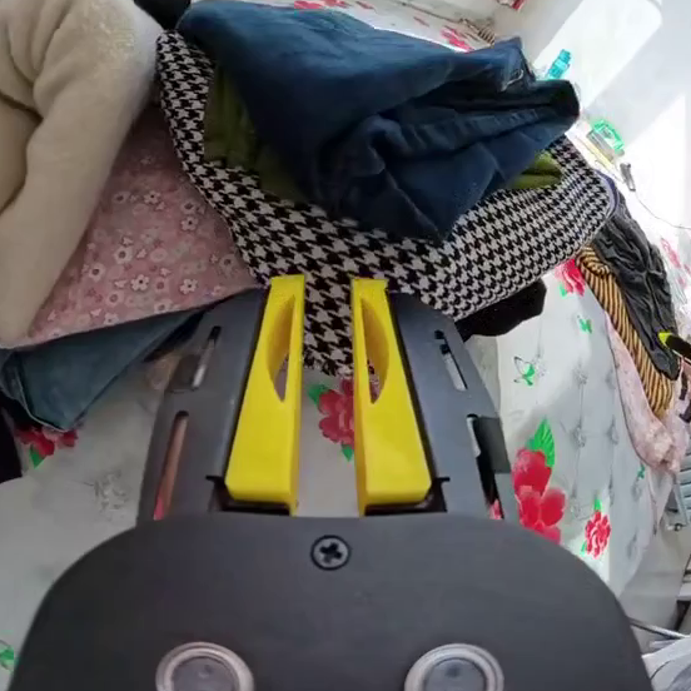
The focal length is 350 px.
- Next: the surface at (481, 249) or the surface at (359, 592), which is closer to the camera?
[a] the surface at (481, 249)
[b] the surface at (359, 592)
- b
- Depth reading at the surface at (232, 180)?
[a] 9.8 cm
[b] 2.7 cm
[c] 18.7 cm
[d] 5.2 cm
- c
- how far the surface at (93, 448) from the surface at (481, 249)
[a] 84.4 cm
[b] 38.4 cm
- b
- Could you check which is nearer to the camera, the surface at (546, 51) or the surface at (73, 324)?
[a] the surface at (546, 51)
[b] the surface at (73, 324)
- b
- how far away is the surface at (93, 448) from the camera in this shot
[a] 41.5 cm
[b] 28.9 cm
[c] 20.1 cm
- b
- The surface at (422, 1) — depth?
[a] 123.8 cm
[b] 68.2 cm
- a
